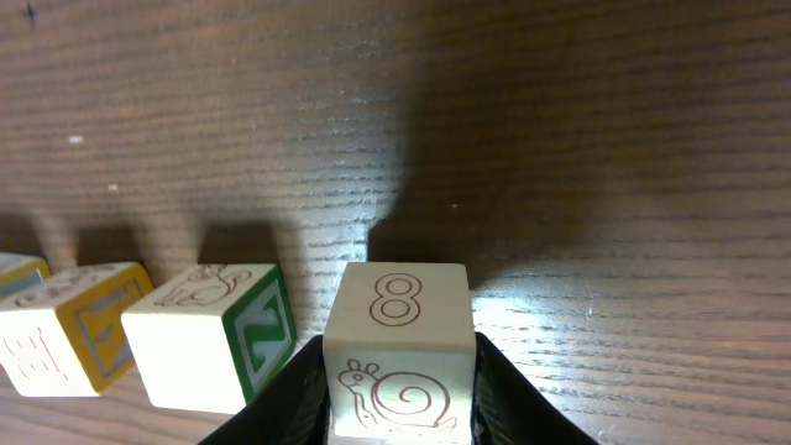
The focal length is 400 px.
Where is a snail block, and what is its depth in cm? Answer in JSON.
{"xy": [399, 334], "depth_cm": 7.9}
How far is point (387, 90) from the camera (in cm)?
9.8
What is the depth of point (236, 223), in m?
0.119
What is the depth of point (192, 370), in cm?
9.9
